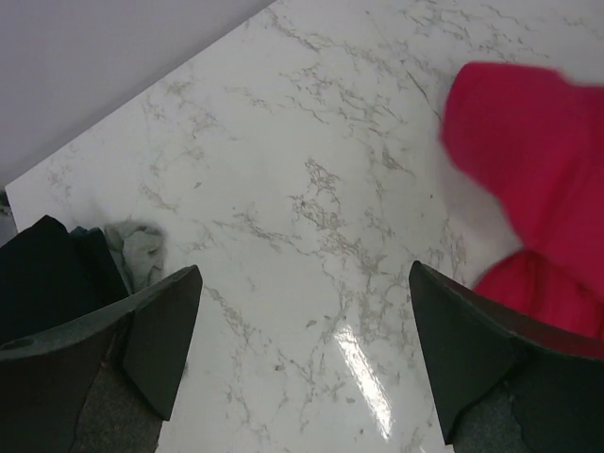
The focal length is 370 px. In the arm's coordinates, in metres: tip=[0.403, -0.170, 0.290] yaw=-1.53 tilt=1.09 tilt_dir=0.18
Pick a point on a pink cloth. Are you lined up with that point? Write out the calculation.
Pink cloth: at (504, 123)
Going straight down, the gripper lands at: (370, 289)
Offset right in the image ≈ 0.141 m
Offset up in the image ≈ 0.157 m
Image right, in the arm's axes = (cos(yaw), sin(yaw)) = (cos(-1.53), sin(-1.53)) = (0.041, -0.999)
Image up, in the arm's axes = (-sin(yaw), cos(yaw)) = (0.999, 0.041)
Move = offset right * image right + offset up * image up = 0.141 * (0.041, -0.999) + 0.157 * (0.999, 0.041) = (0.163, -0.134) m
New position = tip + move = (0.403, -0.170) + (0.163, -0.134) = (0.566, -0.304) m
Distance to move = sqrt(0.163^2 + (-0.134)^2) = 0.211 m
Lined up (within 0.02 m)? 0.211 >= 0.02, so no
